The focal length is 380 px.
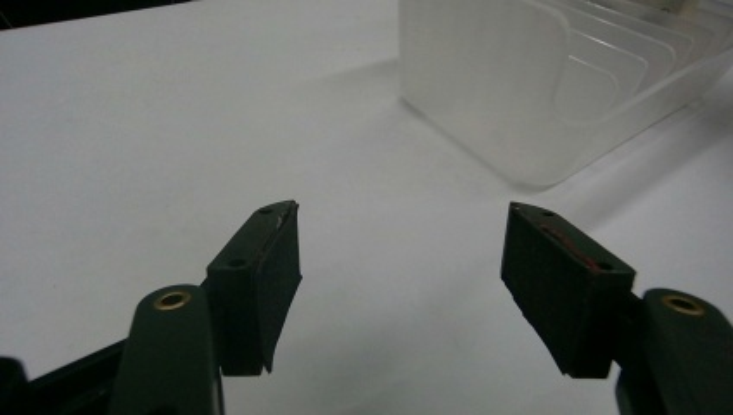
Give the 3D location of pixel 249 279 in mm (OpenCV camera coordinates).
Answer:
(-21, 13, 67)

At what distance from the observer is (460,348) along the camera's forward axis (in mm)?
147

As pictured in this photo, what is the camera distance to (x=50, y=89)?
0.882ft

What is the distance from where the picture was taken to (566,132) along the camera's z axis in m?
0.173

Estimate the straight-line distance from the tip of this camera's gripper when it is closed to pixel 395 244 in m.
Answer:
0.071

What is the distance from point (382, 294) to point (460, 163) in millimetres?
102

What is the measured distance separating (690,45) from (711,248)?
188 mm

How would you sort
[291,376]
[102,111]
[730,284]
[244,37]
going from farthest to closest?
[244,37]
[102,111]
[730,284]
[291,376]

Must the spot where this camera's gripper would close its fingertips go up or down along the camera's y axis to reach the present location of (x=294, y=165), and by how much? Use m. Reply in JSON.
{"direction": "up", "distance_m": 0.031}

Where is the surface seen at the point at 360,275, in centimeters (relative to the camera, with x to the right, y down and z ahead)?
(-0.2, 3.1, 16.9)

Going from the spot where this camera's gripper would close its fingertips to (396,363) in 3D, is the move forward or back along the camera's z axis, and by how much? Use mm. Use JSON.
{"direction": "forward", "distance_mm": 30}

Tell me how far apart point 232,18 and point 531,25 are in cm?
31.5

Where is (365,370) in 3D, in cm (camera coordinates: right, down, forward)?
(0.0, 6.2, 14.0)

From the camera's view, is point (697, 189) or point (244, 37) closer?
point (697, 189)

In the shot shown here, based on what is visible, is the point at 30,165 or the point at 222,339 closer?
the point at 222,339

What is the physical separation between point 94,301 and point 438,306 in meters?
0.145

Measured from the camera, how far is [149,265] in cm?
17.0

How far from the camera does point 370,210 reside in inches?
7.77

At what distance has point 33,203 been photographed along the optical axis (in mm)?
193

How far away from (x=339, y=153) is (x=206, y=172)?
0.256ft

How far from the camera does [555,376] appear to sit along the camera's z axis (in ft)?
0.460

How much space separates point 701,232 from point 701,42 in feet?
0.575

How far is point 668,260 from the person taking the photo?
179 mm

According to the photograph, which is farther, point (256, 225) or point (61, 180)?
point (61, 180)

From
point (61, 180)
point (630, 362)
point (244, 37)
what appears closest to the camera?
point (630, 362)

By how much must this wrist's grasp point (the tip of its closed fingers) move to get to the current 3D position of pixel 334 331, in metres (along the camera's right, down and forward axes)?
(-0.023, 0.043, 0.038)

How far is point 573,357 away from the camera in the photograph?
0.242ft
